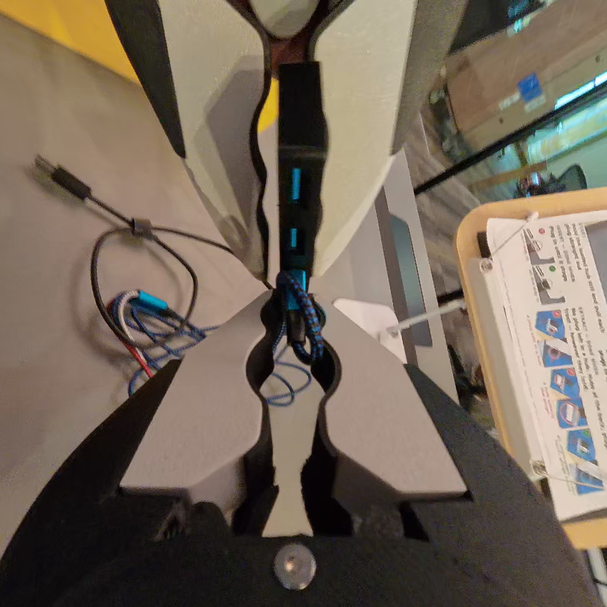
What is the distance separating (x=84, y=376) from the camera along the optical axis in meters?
0.23

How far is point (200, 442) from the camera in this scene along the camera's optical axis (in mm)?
69

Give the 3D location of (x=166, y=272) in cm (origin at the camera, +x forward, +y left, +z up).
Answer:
(29.4, 11.9, 2.6)

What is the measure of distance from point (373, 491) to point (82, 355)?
0.23 metres

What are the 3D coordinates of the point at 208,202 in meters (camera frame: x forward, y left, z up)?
(0.122, 0.034, 0.035)

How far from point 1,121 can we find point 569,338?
50.4cm

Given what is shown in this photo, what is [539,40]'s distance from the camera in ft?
10.27

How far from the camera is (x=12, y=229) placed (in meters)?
0.22

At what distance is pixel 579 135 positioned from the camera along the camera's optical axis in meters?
4.55

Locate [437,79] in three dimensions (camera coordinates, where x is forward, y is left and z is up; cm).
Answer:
(386.5, -138.6, 232.6)

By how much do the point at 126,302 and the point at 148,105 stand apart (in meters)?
0.20

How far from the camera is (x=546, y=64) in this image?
10.021 feet

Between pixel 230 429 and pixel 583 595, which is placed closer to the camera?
pixel 583 595

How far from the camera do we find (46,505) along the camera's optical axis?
0.06 m

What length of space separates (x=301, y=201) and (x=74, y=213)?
24.6 centimetres

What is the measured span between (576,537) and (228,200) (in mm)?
404

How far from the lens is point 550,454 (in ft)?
0.99

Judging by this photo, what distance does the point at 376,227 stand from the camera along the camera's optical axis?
1.992 feet

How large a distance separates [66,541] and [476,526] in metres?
0.07
